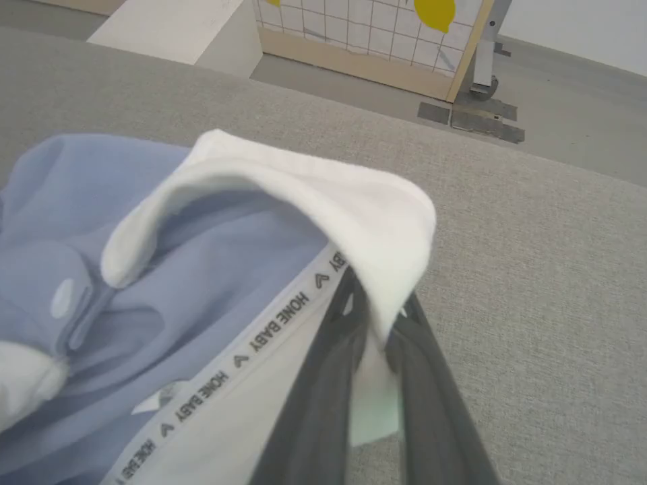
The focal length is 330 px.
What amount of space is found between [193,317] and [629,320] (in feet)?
0.84

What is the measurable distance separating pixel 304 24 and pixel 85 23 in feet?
1.94

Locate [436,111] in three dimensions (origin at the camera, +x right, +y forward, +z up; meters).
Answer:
(0.260, 0.732, 0.300)

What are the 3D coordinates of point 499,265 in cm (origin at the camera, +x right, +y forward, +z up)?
(11.7, 20.8, -1.6)

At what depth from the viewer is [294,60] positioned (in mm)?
810

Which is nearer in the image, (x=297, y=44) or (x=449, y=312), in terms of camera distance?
(x=449, y=312)

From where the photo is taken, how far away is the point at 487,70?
67.7cm

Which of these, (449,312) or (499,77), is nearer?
(449,312)

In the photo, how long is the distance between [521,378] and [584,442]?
46 millimetres

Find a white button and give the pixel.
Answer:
(61, 299)

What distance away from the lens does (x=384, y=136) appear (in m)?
0.26

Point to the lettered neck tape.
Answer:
[281,320]

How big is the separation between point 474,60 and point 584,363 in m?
0.72

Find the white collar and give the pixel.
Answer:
(307, 182)

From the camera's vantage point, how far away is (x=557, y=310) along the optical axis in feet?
0.64

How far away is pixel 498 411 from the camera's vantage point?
17.1 cm

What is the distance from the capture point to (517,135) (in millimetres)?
700

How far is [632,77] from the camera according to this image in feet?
2.29

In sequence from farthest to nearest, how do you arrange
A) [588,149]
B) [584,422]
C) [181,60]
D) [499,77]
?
[499,77], [588,149], [181,60], [584,422]

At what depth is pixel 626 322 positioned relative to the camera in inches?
7.53
